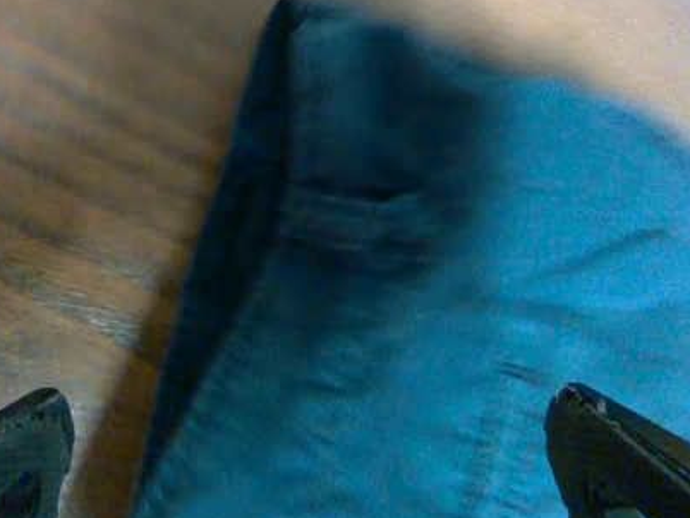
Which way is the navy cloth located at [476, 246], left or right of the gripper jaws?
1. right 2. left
1
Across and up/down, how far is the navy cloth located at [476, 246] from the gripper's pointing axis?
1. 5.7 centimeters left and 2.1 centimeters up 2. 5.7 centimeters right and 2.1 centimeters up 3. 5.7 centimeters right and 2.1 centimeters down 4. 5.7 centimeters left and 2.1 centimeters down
3
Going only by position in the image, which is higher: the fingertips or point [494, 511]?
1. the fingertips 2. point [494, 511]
1
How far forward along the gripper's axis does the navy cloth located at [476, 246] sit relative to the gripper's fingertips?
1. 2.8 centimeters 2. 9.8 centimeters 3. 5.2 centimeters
2
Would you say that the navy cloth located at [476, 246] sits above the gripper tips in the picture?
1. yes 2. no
1
